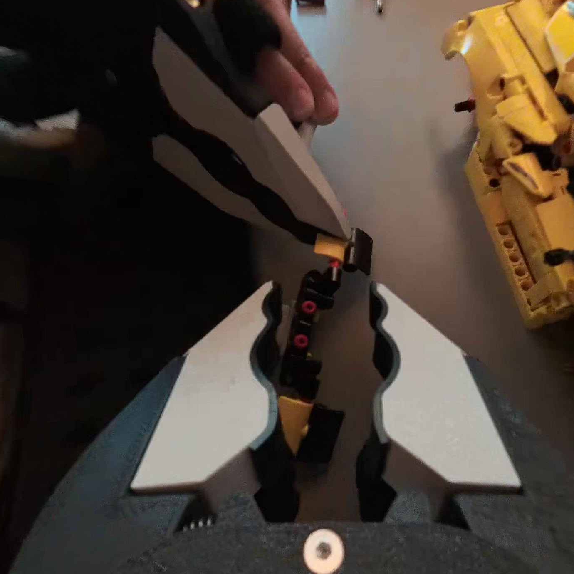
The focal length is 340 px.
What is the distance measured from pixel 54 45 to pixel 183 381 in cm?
15.2

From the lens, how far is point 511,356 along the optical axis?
0.471ft

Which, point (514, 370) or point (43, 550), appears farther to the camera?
point (514, 370)

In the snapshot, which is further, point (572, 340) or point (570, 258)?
point (572, 340)

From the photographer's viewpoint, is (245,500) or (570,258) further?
(570,258)

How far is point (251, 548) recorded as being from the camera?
0.047m

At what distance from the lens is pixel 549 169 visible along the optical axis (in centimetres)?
15.0

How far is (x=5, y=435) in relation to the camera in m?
0.224

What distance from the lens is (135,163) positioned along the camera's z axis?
0.705 feet

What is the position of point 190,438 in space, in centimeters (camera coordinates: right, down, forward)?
(-2.0, 3.3, 7.1)

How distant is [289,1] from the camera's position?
18.5 cm

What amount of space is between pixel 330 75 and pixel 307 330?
19.8cm

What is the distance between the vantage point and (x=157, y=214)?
0.197 meters

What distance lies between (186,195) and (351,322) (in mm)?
116

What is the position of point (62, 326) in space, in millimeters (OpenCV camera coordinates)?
(-105, 21, 173)

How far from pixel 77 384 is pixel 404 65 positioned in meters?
0.274

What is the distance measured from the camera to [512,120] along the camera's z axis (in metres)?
0.145

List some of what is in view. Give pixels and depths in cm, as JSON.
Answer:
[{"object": "dark table", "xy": [406, 138], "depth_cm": 21.4}, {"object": "black beam assembly", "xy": [306, 336], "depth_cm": 14.8}]
